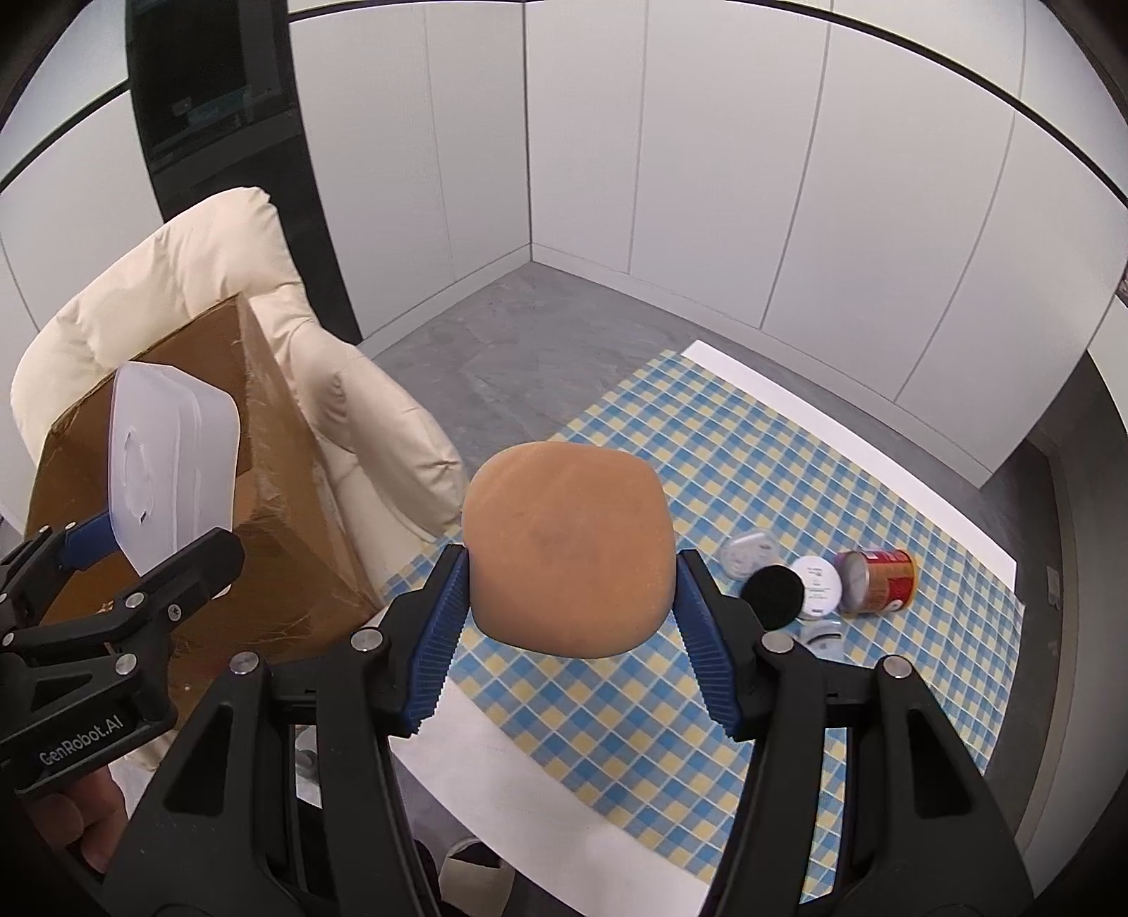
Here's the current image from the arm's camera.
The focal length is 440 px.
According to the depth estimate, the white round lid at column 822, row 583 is 30.1 cm from the camera.
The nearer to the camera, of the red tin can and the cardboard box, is the cardboard box.
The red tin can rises 5.3 cm from the work surface.
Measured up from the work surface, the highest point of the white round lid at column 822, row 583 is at 1.7 cm.
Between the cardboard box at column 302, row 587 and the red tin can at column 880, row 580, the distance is 41.3 cm.
